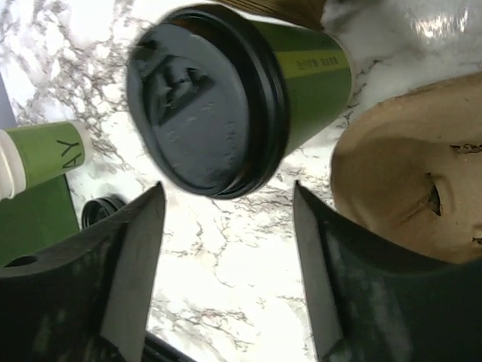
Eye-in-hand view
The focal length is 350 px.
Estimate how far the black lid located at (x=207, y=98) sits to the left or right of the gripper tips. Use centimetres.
left 0.8 centimetres
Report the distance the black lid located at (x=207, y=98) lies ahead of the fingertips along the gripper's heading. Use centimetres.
about 2.9 centimetres
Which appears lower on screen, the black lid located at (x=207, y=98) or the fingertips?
the fingertips
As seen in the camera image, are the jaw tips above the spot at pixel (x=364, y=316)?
yes
